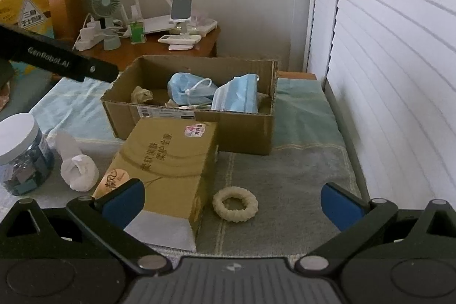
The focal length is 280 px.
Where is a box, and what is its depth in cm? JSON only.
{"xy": [242, 131], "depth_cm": 32.5}
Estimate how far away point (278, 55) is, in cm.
107.0
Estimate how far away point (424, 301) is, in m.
0.036
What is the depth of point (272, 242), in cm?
24.5
